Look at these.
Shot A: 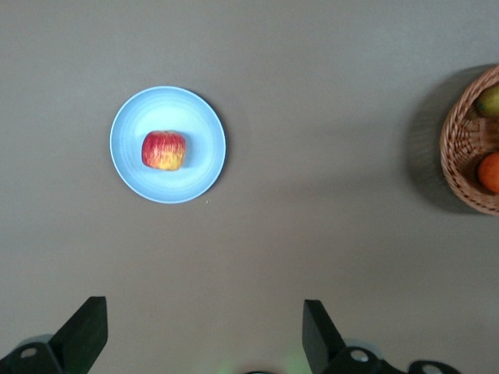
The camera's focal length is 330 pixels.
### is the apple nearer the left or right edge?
Left.

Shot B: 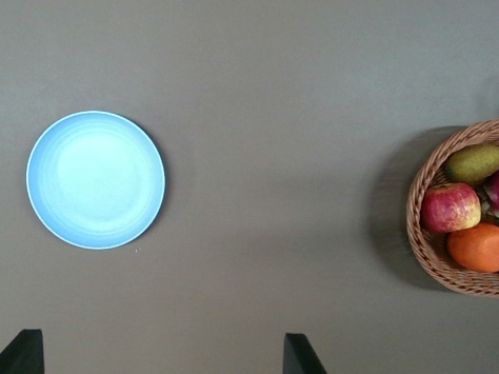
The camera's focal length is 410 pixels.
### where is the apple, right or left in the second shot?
Right.

